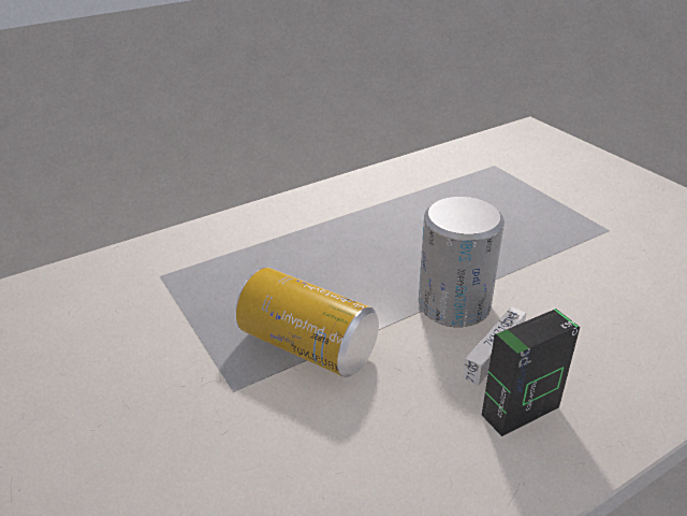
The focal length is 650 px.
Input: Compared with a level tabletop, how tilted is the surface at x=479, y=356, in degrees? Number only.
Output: 1
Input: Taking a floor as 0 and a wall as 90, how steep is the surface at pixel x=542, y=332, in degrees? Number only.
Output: 0
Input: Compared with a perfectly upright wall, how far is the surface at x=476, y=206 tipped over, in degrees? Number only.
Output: 90
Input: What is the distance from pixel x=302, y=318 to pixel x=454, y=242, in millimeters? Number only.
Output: 152
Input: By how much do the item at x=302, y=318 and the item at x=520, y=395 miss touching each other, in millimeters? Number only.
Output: 113
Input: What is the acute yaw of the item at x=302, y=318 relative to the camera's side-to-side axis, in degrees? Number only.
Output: 32
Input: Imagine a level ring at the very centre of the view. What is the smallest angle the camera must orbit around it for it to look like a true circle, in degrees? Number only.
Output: 55
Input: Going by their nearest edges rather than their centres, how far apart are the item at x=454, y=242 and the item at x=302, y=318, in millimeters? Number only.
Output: 66
